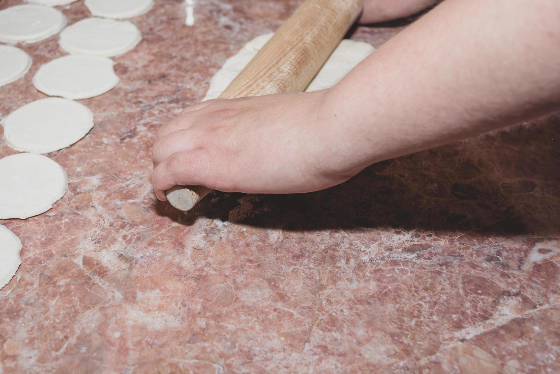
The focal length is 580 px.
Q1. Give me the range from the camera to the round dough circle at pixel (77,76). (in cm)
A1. I'd estimate 59.6 cm.

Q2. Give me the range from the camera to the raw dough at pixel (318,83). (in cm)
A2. I'd estimate 59.0 cm.

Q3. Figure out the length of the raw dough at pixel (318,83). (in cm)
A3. I make the raw dough at pixel (318,83) about 17.4 cm.

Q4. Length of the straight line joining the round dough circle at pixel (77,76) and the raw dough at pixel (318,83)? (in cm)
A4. ~25.0 cm

